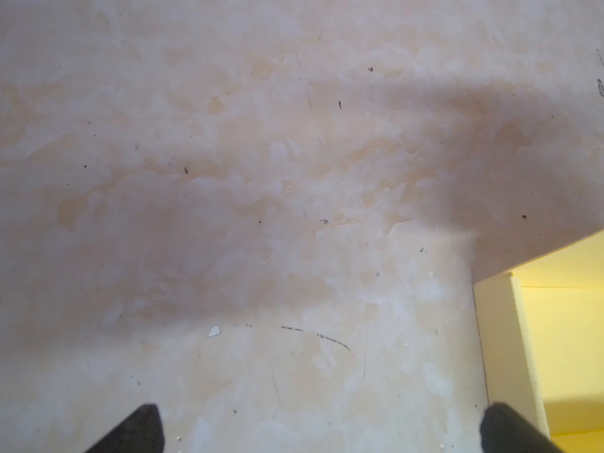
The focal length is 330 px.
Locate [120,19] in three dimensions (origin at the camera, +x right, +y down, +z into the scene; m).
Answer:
(-0.134, -0.143, 0.261)

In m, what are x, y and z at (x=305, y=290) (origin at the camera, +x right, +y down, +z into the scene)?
(0.003, 0.040, 0.223)

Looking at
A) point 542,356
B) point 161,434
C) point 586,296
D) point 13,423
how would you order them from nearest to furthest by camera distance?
point 161,434
point 13,423
point 542,356
point 586,296

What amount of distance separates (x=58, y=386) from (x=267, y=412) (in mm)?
114

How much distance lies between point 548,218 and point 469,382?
154mm

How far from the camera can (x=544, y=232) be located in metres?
0.270

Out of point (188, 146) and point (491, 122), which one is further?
point (491, 122)

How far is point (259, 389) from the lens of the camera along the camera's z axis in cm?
20.1

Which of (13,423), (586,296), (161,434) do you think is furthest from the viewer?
(586,296)

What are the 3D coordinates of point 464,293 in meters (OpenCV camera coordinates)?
(0.123, 0.048, 0.242)

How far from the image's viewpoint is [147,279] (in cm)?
21.0

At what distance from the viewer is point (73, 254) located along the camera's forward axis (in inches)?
8.17

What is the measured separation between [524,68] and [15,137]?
426 mm

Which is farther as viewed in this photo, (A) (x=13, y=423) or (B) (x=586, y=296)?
(B) (x=586, y=296)

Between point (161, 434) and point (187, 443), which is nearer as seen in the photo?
point (161, 434)

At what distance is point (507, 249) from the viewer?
25.9 centimetres

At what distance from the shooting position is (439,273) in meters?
0.243

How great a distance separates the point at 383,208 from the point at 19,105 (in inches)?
9.93

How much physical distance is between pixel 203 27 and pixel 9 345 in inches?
9.32

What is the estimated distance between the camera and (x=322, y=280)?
22.7 cm

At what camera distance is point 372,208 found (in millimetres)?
250

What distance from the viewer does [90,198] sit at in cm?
21.9

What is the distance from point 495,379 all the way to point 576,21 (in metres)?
0.391
